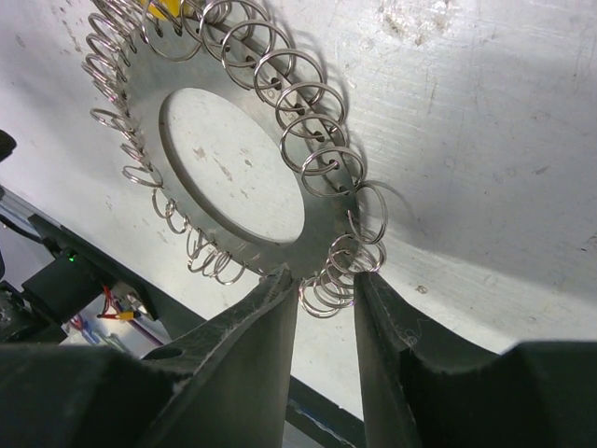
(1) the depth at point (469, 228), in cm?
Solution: 13.3 centimetres
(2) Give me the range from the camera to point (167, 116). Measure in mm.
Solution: 202 millimetres
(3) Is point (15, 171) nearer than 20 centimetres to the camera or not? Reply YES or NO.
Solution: NO
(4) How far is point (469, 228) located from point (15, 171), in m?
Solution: 0.477 metres
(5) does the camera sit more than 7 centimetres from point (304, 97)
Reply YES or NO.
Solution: YES
